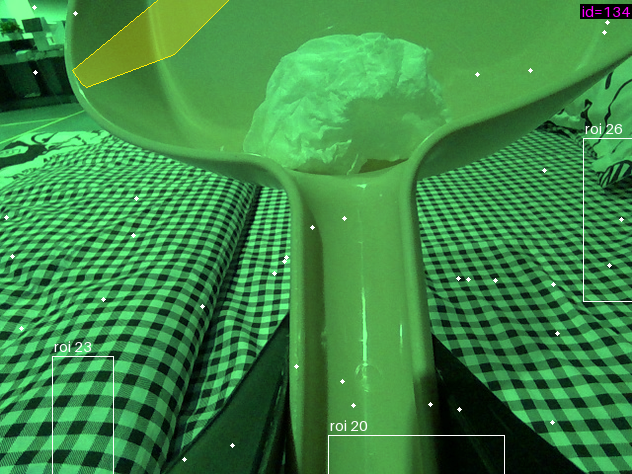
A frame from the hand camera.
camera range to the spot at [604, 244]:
53.9 cm
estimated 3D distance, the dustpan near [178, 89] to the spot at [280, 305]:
35.0 cm
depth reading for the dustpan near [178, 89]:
19.9 cm
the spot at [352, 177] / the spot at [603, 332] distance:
42.7 cm
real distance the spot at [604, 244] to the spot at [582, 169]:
31.2 cm
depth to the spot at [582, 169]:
77.9 cm
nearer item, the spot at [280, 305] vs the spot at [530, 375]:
the spot at [530, 375]
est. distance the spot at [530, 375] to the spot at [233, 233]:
43.0 cm
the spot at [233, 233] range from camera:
60.8 cm
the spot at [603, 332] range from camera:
40.3 cm
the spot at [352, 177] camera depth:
10.9 cm
